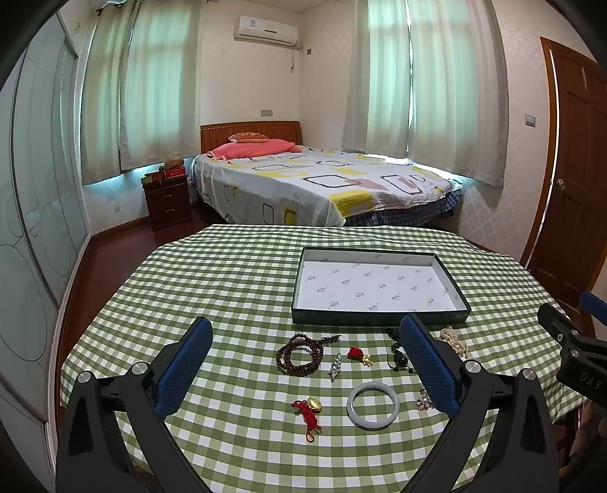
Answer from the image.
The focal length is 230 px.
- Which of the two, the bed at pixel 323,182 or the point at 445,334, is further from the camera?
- The bed at pixel 323,182.
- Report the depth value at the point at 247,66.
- Approximately 82.3 inches.
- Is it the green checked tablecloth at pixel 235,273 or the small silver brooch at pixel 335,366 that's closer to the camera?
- The small silver brooch.
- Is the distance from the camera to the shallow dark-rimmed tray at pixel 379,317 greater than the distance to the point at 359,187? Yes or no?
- No.
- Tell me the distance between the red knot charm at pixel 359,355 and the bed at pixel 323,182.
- Approximately 32.4 inches.
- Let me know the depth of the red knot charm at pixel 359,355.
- Approximately 12.3 inches.
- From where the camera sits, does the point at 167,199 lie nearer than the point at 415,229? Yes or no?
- No.
